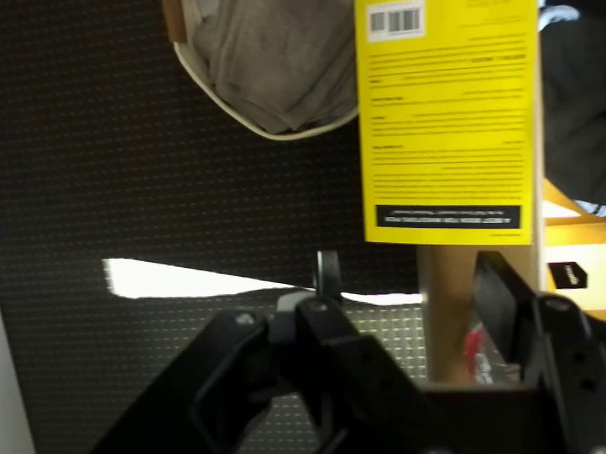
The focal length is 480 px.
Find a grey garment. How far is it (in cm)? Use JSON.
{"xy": [273, 44], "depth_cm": 76.8}
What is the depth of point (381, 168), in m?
0.412
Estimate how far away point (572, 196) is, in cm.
62.4
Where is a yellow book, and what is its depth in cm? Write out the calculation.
Pixel: (444, 51)
Edge pixels: (360, 122), (534, 122)
Size in pixels = 534 − 360 = 174 px
Real size ≈ 13.7 cm
Distance = focal length × real size ÷ size in pixels = 480 × 13.7 ÷ 174 = 37.8 cm
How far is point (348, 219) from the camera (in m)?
1.143
